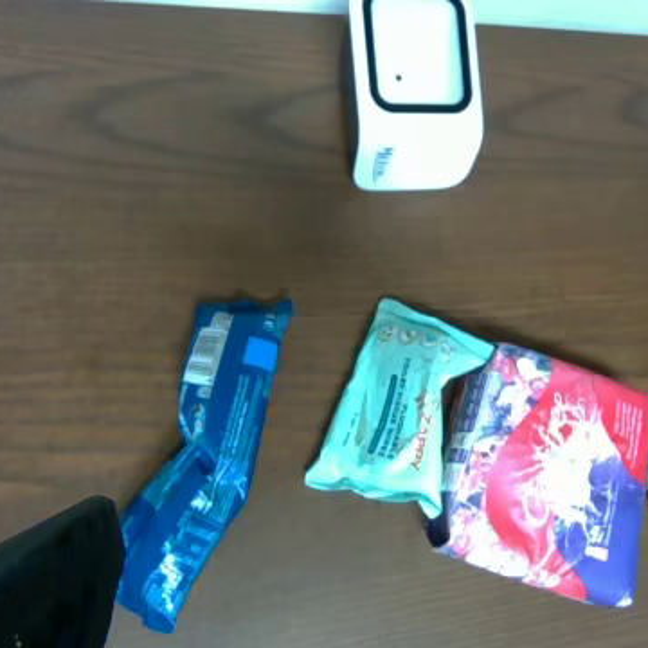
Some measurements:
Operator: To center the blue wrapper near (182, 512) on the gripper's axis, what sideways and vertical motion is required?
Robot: 11.1 cm to the left; 14.8 cm down
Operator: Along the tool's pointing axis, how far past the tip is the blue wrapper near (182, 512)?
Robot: 15.8 cm
